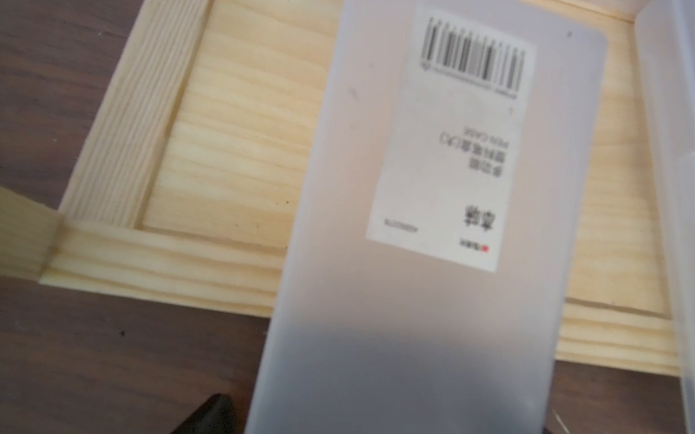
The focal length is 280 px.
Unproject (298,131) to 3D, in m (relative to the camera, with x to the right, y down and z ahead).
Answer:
(-0.020, -0.032, 0.118)

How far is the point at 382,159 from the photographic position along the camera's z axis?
0.07m

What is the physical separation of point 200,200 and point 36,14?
0.12m

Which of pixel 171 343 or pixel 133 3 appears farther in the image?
pixel 133 3

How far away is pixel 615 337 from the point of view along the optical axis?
0.09 m

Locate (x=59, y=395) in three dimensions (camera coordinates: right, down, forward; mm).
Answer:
(-93, 54, 91)

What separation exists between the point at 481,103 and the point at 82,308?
14.3cm

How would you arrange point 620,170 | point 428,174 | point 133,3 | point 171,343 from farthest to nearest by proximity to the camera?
point 133,3 > point 620,170 > point 171,343 > point 428,174

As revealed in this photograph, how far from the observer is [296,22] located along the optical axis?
133 millimetres

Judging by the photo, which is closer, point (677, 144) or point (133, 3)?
point (677, 144)

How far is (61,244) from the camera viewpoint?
0.305 feet

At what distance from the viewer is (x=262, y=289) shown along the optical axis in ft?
0.31

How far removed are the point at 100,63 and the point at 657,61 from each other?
9.95 inches

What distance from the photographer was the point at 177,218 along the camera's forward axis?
102 mm

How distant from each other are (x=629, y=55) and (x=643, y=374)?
14.5 centimetres

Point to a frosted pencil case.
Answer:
(418, 319)

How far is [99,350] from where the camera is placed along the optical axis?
9.6 cm

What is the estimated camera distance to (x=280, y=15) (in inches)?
5.24
